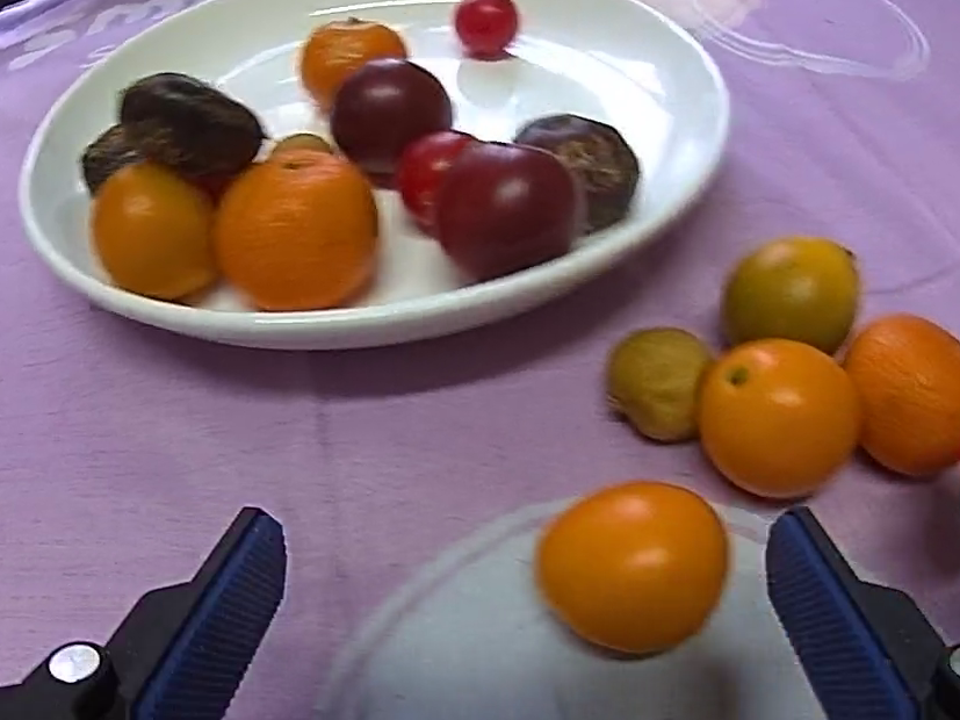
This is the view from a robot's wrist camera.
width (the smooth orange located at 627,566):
37 mm
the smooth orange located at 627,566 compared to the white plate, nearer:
The smooth orange
